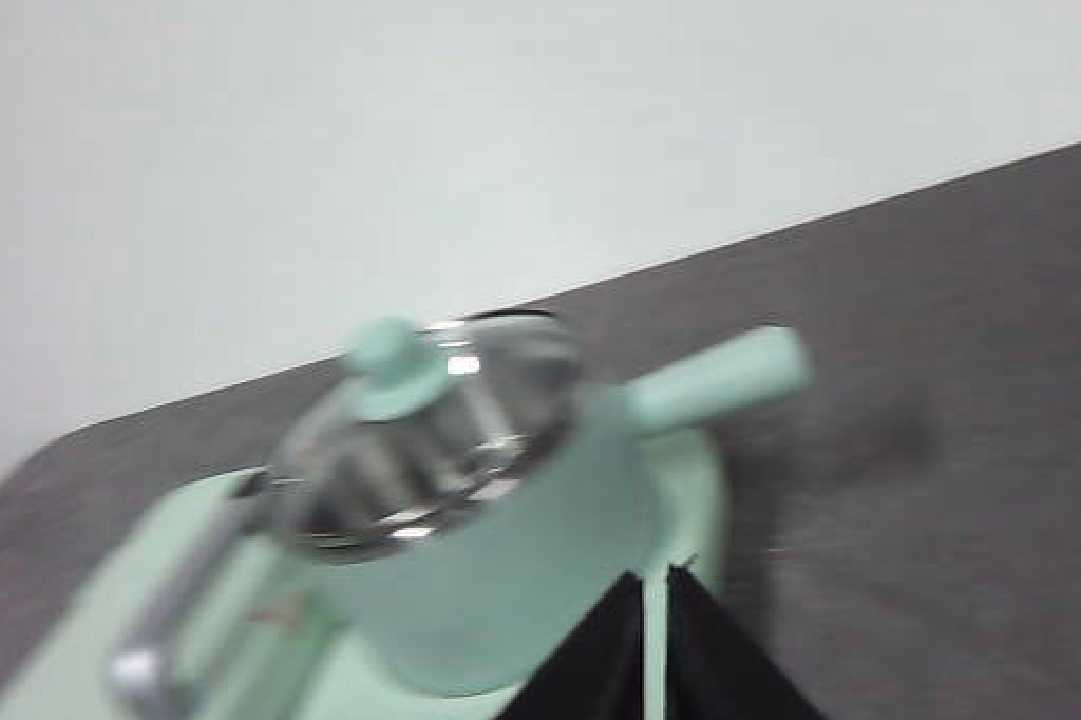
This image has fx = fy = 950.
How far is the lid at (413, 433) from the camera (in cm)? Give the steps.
Physical span: about 15.1 cm
Edge pixels: (299, 548), (535, 312)
Span in pixels = sqrt((535 - 299)^2 + (548 - 312)^2) = 334 px
Depth = focal length * physical span / span in pixels = 950 * 15.1 / 334 = 42.9 cm
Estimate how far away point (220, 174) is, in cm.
84.9
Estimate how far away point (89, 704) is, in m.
0.436
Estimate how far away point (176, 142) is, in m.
0.838
